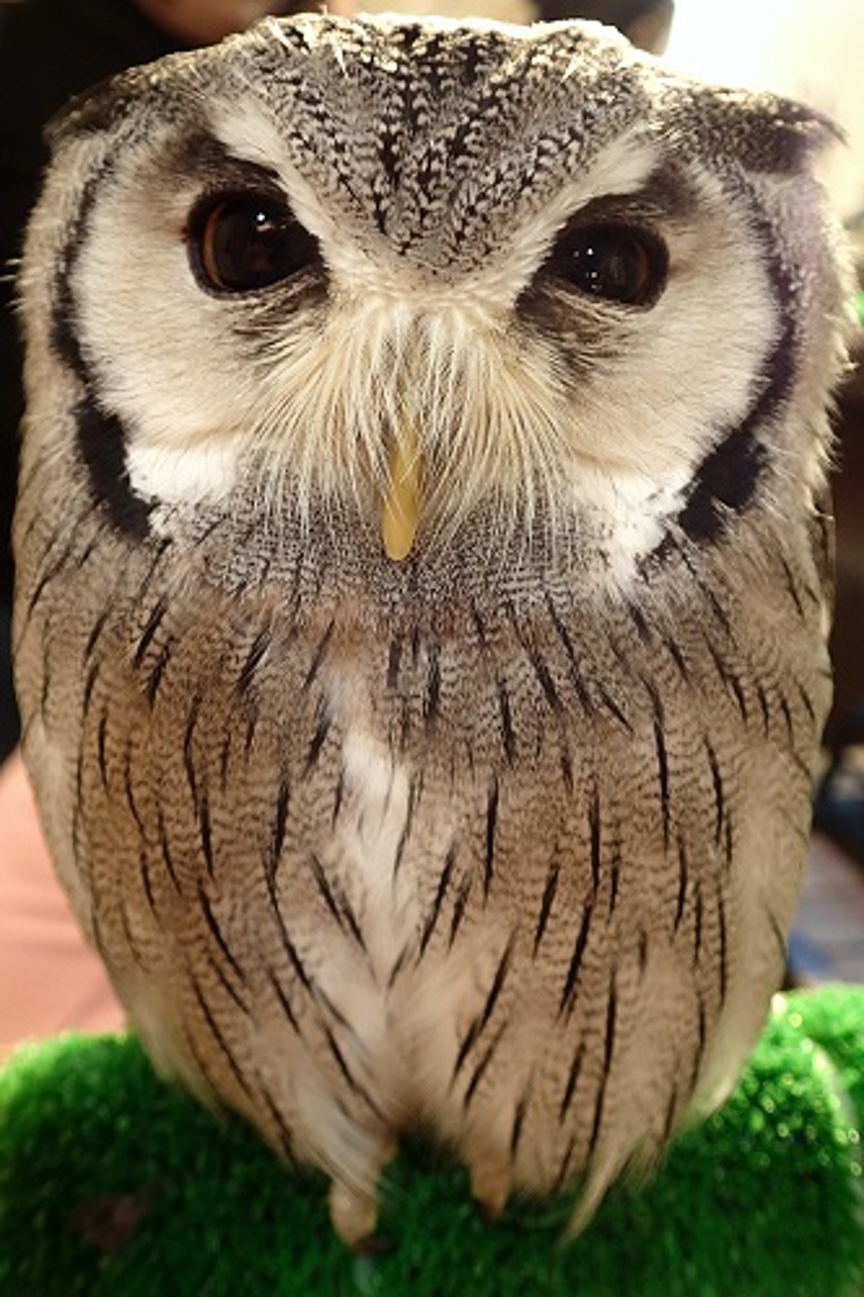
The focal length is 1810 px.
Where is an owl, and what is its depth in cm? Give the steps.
Position in the image: (432, 577)
Edge pixels: (411, 27), (494, 1210)
Size in pixels = √((494 − 411)² + (1210 − 27)²) = 1186 px
Actual size ≈ 17.0 cm
Depth = focal length × actual size / size in pixels = 1810 × 17.0 / 1186 = 25.9 cm
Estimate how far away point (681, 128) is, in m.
0.234
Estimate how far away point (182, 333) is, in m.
0.245
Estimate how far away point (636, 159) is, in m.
0.230
